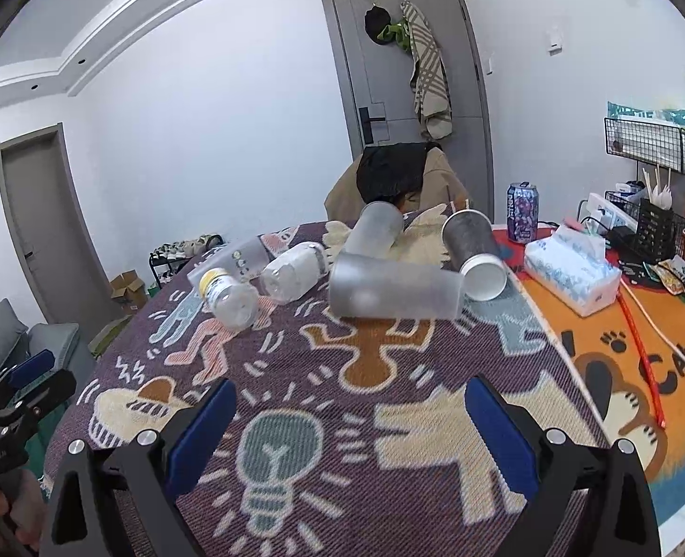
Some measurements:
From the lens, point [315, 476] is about 19 centimeters away.
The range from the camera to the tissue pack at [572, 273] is 29 centimeters.
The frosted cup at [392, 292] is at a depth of 33 centimeters.
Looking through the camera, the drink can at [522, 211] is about 45 centimeters away.
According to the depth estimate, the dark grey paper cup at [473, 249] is 35 centimeters from the camera.
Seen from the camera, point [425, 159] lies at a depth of 92 centimeters.
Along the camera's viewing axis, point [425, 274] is 32 centimeters out.
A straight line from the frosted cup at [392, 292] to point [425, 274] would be 4 centimeters long.
